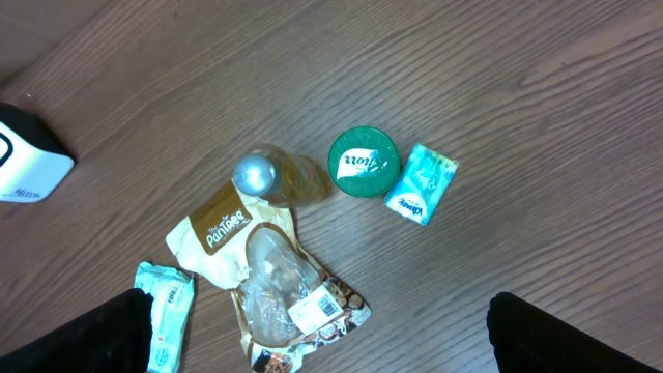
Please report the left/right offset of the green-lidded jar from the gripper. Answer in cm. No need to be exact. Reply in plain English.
Just about 3 centimetres right.

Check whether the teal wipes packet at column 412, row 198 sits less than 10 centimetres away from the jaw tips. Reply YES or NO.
NO

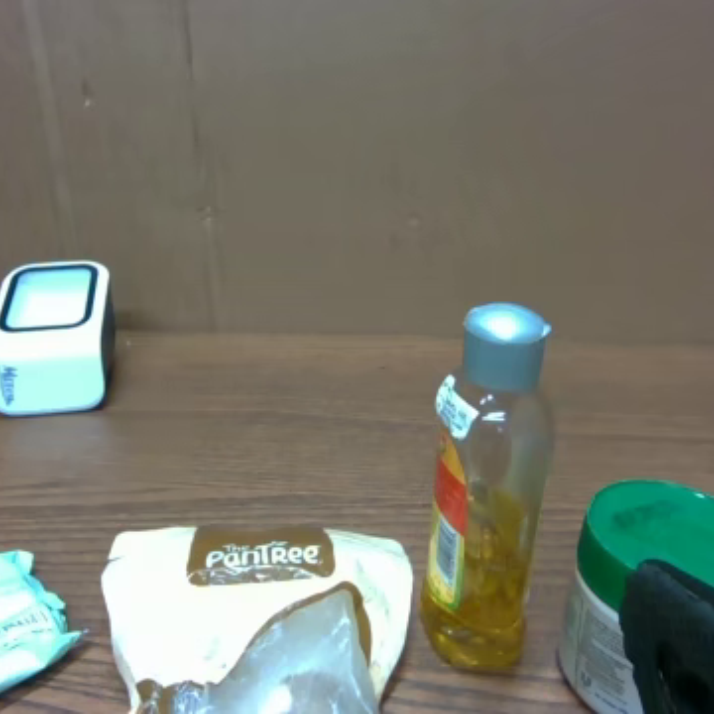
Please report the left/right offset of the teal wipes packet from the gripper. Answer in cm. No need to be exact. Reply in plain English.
Just about 13 centimetres left.

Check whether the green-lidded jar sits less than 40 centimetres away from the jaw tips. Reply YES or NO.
YES

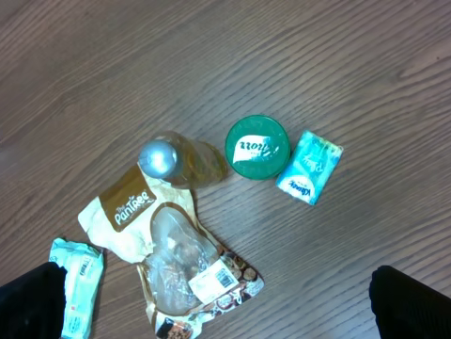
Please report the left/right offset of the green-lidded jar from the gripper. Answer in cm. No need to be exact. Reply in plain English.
Just about 3 centimetres right.

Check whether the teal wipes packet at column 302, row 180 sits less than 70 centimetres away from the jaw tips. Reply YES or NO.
YES

